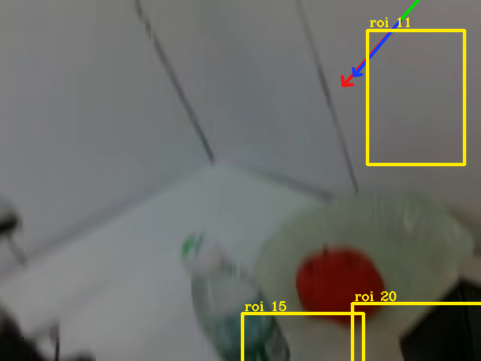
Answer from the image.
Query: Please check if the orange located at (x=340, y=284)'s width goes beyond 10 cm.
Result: no
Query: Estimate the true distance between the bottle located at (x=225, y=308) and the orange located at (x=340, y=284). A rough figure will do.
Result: 13 cm
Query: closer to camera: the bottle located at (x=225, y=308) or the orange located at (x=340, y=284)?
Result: the bottle
